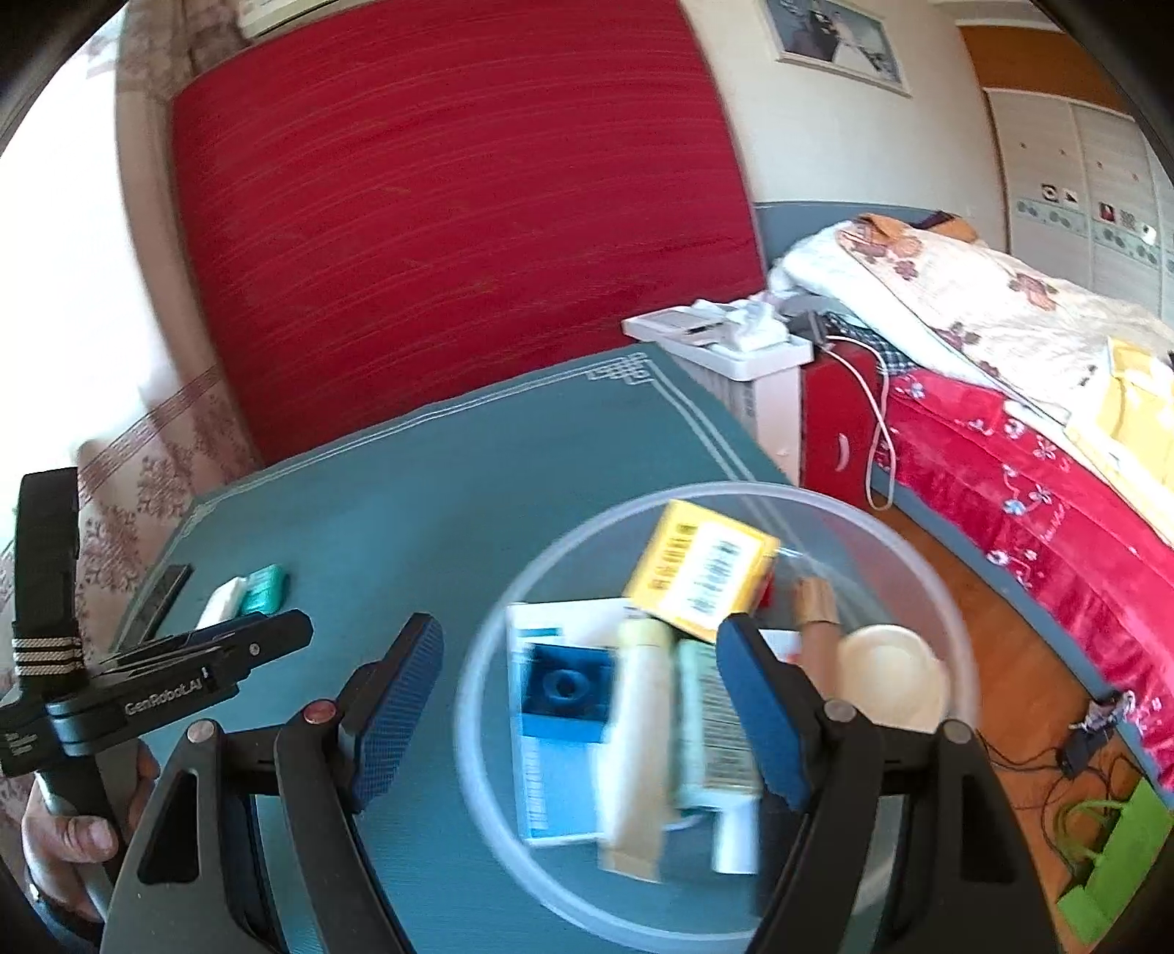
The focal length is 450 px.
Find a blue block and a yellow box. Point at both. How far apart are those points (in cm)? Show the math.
Blue block: at (566, 687), depth ~ 15.1 cm
Yellow box: at (698, 580), depth ~ 15.8 cm
Offset across the image ~ 6.0 cm
Depth offset = 15.8 - 15.1 = 0.7 cm
Total distance = sqrt(offset across the image**2 + depth offset**2) = sqrt(6.0**2 + 0.7**2) = 6.0 cm
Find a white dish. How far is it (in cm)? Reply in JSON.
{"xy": [892, 676], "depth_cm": 13.9}
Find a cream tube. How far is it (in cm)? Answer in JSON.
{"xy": [635, 742], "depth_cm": 13.1}
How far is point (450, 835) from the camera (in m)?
0.160
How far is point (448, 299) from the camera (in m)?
1.076
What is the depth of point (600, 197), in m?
1.068
